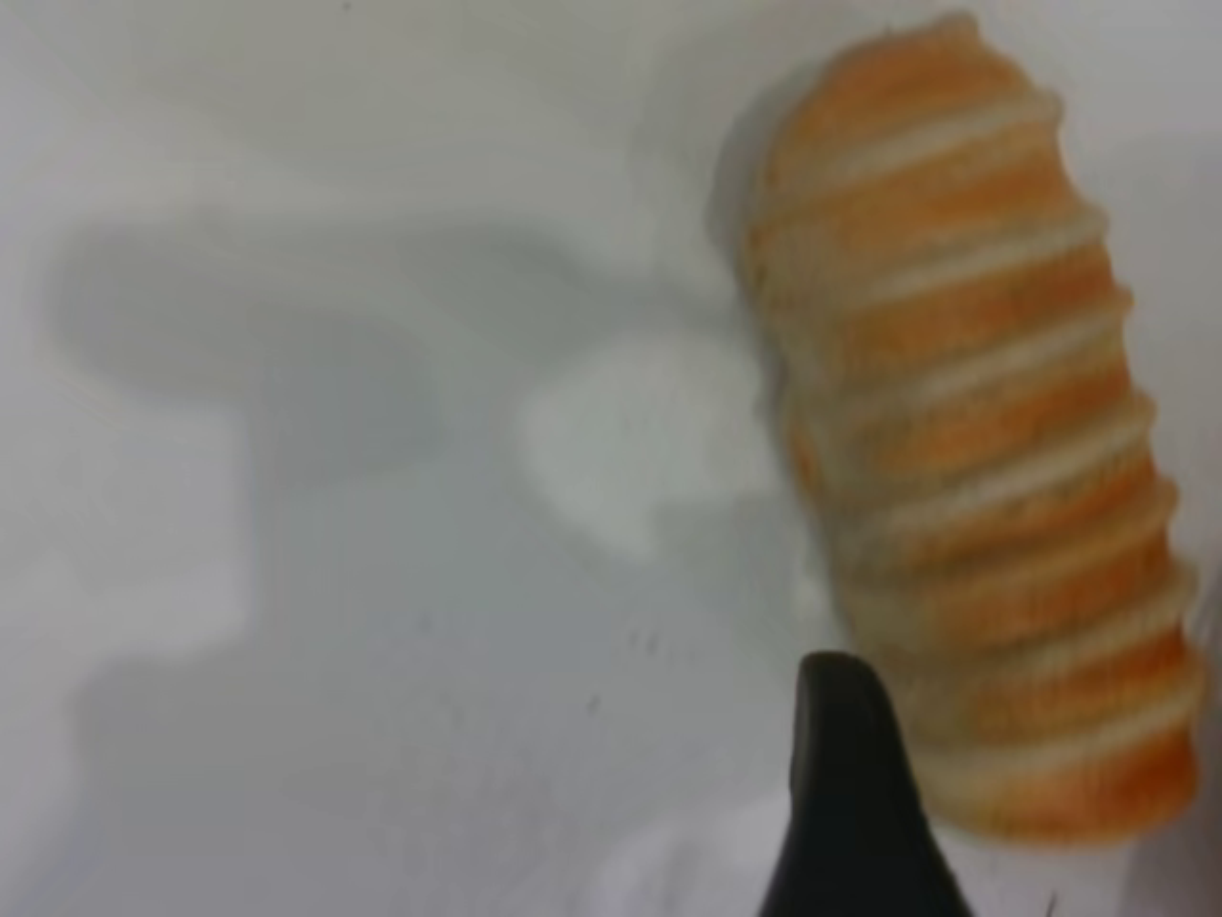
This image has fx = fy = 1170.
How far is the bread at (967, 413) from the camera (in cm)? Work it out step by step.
Actual size ≈ 14.2 cm
Endpoints: (877, 41), (1072, 841)
Apparent size = sqrt((1072 - 877)^2 + (841 - 41)^2) = 823 px
Distance from the camera = focal length * actual size / apparent size = 1170 * 14.2 / 823 = 20.2 cm
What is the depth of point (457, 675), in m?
0.212
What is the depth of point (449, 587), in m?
0.211
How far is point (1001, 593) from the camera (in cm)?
19.4
